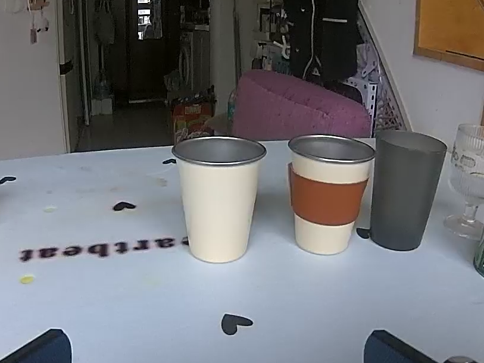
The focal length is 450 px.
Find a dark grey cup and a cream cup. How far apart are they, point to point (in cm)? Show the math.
Dark grey cup: pixel (406, 189), depth ≈ 40.3 cm
Cream cup: pixel (219, 198), depth ≈ 37.8 cm
Offset in the image plane ≈ 18.2 cm
Depth offset = 40.3 - 37.8 = 2.5 cm
Distance = √(offset in the image plane² + depth offset²) = √(18.2² + 2.5²) = 18.4 cm
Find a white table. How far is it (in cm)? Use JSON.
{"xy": [124, 308], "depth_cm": 35.1}
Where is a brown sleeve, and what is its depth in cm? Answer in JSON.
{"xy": [329, 193], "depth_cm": 39.1}
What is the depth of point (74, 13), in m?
2.99
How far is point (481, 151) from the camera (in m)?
0.41
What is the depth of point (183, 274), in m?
0.40
